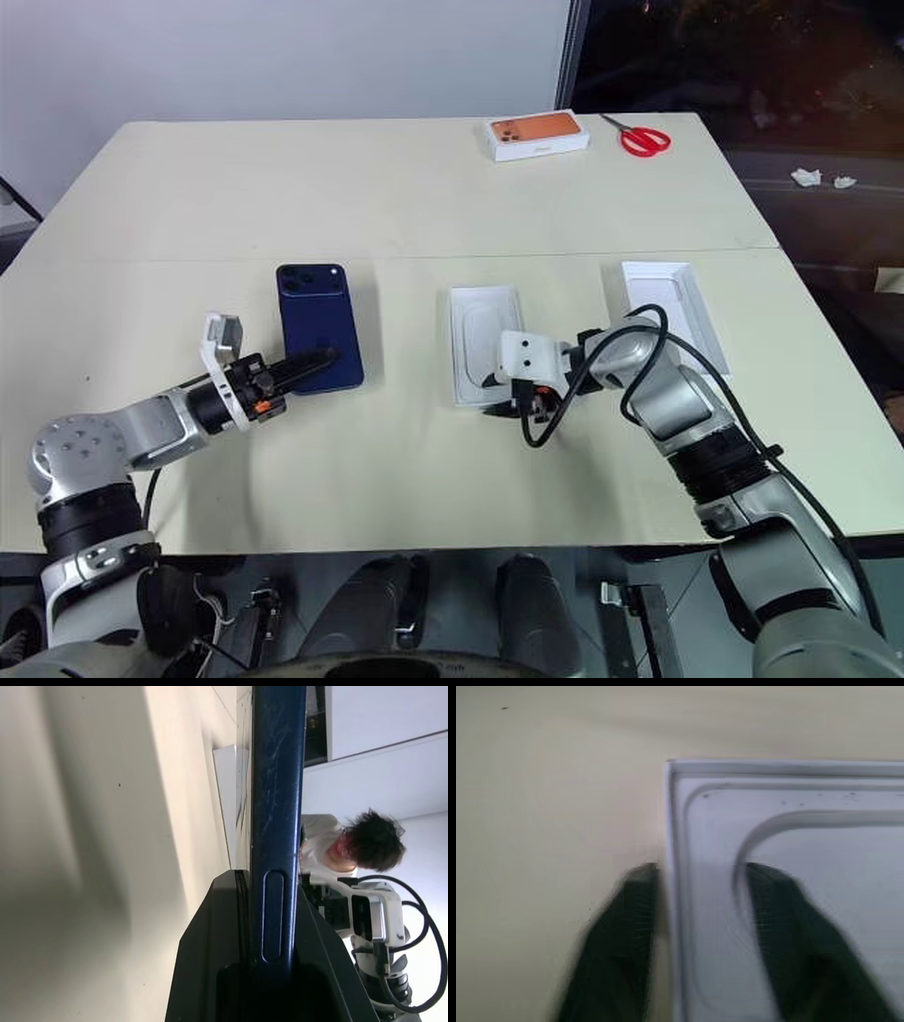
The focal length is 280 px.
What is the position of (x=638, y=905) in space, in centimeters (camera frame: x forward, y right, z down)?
(7.5, -1.0, 1.4)

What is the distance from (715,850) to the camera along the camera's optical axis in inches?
4.26

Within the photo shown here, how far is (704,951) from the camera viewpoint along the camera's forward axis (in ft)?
0.30

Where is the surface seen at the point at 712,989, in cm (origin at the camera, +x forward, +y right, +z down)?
(8.8, 1.2, 4.3)

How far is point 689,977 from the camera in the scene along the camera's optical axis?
0.289 ft

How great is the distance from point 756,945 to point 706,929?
17 millimetres

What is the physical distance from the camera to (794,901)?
73 millimetres

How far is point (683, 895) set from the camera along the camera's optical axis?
9.9 centimetres

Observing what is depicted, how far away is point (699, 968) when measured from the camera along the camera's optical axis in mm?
89

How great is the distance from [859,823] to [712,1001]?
0.10m

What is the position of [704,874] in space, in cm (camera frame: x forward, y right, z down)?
(10.4, 1.0, 0.8)

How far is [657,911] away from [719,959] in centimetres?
2.6

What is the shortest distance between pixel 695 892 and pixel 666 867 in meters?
0.01

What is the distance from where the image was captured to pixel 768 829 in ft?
0.38

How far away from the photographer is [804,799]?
120 millimetres

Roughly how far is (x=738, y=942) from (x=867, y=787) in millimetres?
94

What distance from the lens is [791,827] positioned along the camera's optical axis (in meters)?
0.12

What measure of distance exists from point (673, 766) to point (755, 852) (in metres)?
0.05
